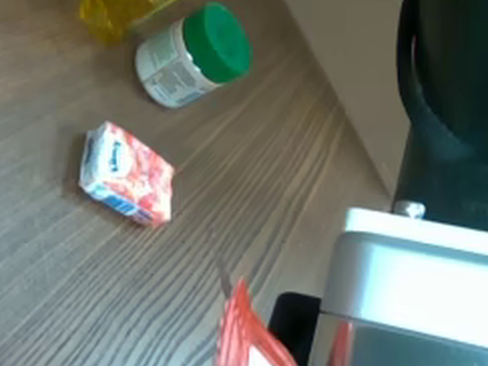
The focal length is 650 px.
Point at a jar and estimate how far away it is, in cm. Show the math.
Pixel: (193, 57)
Endpoints: (144, 82), (242, 31)
Size in the image = √((242 − 144)² + (82 − 31)²) = 110 px
True size ≈ 9.6 cm
Depth = focal length × true size / size in the image = 650 × 9.6 / 110 = 56.7 cm
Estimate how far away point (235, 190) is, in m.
0.643
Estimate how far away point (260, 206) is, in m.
0.669
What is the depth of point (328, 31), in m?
0.918
